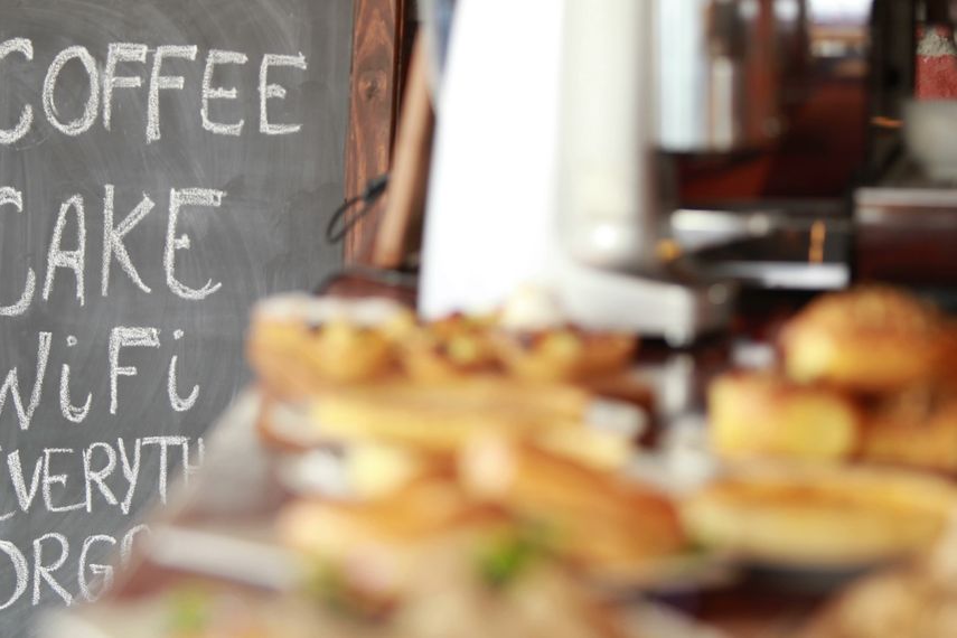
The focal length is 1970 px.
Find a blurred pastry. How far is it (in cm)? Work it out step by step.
Position in the image: (448, 411)
Opposite edges: (310, 415), (591, 404)
Apparent span = √((591 − 310)² + (415 − 404)²) = 281 px
Actual span ≈ 15.5 cm
Distance = focal length × actual span ÷ apparent span = 1970 × 15.5 ÷ 281 = 108.7 cm
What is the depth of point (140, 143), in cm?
229.2
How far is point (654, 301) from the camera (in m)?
1.349
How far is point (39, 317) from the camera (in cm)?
229.1
